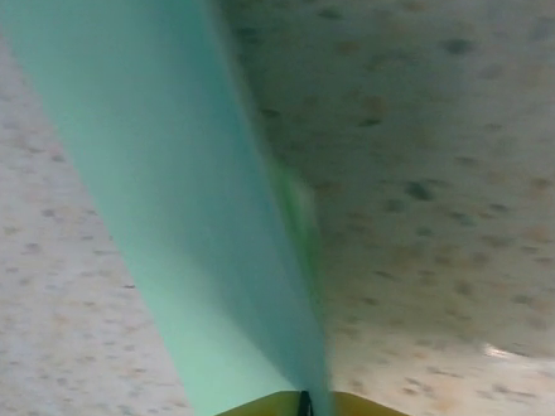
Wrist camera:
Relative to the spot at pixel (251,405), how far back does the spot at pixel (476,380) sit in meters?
0.021 m
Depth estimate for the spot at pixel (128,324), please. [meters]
0.149 m
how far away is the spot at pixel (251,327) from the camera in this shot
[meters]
0.126 m
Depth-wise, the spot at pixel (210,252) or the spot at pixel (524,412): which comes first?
the spot at pixel (524,412)
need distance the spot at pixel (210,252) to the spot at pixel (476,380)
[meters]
0.069 m
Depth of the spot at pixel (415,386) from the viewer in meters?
0.108 m
